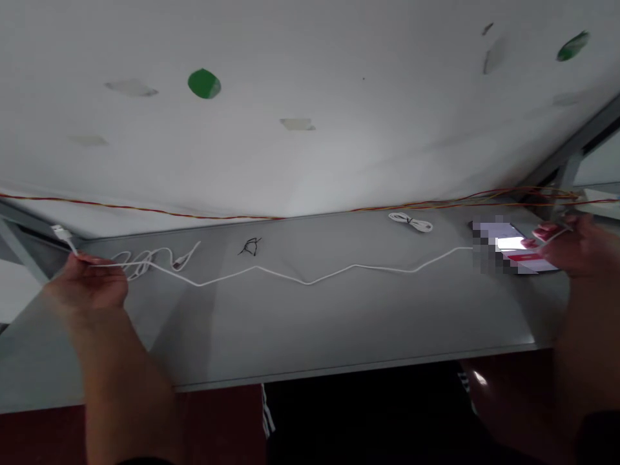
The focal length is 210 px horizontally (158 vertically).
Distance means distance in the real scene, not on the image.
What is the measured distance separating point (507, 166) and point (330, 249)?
1.500 ft

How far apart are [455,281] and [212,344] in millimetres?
440

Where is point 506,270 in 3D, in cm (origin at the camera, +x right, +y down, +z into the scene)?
(37.6, 9.8, 38.6)

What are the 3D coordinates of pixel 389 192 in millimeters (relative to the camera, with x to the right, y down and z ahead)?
(196, -129, 502)

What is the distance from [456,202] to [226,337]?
0.62 m

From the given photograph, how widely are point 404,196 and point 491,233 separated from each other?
0.21 m

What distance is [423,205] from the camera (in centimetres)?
50.5

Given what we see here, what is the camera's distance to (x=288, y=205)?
0.49m

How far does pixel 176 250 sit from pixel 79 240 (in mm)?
299

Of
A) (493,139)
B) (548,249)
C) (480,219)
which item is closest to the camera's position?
(548,249)

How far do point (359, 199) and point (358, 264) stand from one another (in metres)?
0.22

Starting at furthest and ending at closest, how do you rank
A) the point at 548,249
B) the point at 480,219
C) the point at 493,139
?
1. the point at 480,219
2. the point at 493,139
3. the point at 548,249

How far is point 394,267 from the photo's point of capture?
39.2 centimetres

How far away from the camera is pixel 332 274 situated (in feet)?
1.31

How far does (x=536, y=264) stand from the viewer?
0.37 meters

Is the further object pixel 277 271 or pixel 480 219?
pixel 480 219

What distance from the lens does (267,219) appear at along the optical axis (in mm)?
528

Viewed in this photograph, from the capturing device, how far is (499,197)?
0.52 metres

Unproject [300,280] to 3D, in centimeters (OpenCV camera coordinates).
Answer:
(-1.9, 12.1, 39.8)

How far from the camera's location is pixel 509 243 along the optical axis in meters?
0.39

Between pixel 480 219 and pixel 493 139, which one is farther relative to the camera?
pixel 480 219

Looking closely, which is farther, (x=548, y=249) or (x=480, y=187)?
(x=480, y=187)

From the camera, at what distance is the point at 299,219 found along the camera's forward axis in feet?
1.71
